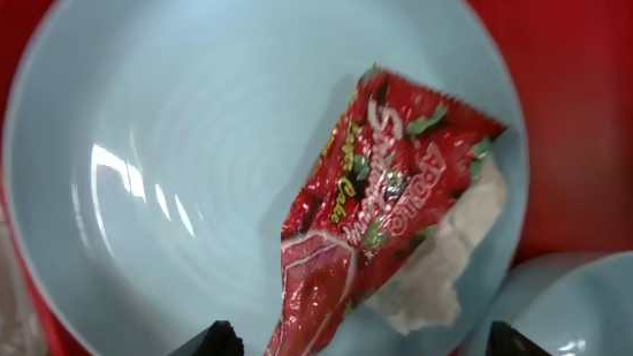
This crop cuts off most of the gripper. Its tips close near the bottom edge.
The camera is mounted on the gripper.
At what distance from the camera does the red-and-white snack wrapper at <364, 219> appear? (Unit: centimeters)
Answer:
about 12.8 centimeters
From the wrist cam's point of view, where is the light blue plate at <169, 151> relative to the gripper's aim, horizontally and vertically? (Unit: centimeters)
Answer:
left 7.6 centimeters; up 2.8 centimeters
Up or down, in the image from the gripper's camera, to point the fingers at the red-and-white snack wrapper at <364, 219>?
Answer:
up
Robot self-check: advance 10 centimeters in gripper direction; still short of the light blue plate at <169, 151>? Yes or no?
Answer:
no
